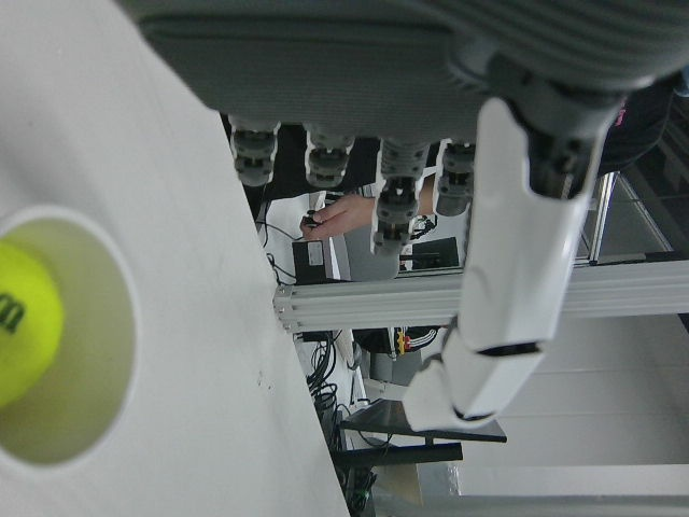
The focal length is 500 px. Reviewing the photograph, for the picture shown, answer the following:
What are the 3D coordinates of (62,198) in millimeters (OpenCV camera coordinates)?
(-176, -36, 309)

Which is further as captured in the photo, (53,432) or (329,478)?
(329,478)

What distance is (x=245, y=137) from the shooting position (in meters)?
0.168

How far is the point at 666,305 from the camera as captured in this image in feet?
1.932

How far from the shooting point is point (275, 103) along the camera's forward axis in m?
0.091

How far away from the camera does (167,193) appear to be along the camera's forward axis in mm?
430

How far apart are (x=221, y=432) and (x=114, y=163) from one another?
11.20 inches

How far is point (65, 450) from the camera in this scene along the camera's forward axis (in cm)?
19.1

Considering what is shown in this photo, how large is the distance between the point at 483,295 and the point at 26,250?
19.5 cm

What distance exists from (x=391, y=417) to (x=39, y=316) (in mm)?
1058

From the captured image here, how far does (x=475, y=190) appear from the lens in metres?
0.089

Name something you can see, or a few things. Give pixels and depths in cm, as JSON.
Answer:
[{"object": "ball", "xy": [23, 322], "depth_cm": 21.0}]

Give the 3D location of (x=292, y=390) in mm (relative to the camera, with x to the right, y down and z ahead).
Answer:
(-80, 198, 735)

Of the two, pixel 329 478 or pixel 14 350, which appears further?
pixel 329 478

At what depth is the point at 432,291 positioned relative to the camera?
638 mm

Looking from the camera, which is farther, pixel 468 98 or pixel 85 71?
pixel 85 71

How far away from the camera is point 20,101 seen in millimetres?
281

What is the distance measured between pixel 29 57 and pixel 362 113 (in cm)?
28.7
